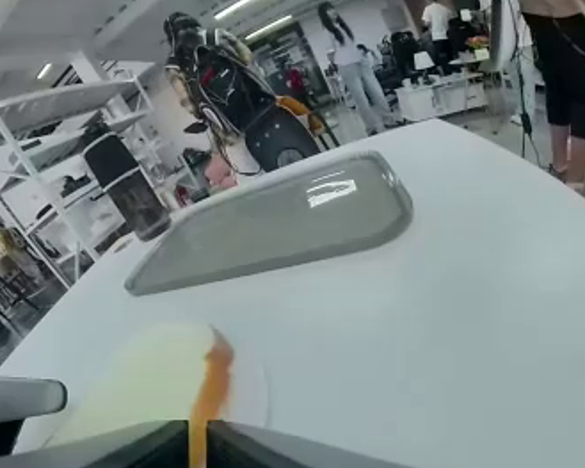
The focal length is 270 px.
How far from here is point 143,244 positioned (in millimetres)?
506

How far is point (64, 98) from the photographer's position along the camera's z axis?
1.787 meters

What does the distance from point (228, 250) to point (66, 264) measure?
2297mm

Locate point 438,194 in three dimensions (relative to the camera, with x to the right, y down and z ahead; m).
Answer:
(0.148, -0.042, 0.281)

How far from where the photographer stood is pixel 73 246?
1.594 metres

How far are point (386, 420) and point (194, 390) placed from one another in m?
0.099

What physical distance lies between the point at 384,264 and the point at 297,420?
134 mm

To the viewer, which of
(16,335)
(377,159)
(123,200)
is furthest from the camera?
(16,335)

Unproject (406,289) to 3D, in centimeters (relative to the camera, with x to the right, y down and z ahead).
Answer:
(7.9, 3.5, 18.7)

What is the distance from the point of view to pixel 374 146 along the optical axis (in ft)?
1.560

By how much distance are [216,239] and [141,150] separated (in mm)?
2701

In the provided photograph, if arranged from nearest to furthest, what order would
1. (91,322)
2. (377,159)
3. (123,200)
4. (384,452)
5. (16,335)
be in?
(384,452)
(91,322)
(377,159)
(123,200)
(16,335)

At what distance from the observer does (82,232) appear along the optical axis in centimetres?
152.0

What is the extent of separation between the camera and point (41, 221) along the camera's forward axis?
1.404m

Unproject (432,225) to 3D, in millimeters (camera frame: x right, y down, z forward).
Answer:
(122, -10, 241)

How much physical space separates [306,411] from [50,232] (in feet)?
7.806

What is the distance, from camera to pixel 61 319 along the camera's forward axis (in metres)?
0.339

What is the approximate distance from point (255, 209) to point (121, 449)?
1.227 feet

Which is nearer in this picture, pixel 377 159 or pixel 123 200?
pixel 377 159

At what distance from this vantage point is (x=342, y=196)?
34.2 cm

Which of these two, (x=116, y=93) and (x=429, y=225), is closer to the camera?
(x=429, y=225)

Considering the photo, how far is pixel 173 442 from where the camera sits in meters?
0.070

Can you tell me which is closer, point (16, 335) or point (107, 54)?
point (16, 335)
